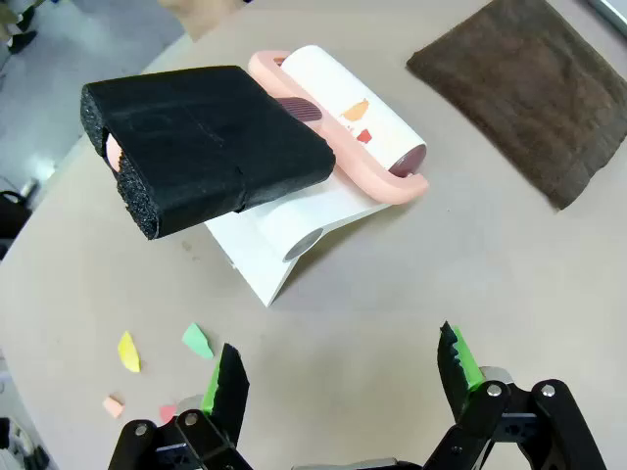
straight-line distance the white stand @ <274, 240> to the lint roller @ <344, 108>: 9 centimeters.
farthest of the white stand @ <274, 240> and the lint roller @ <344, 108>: The lint roller.
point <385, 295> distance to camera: 23 centimeters.
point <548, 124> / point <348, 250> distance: 18 centimeters.
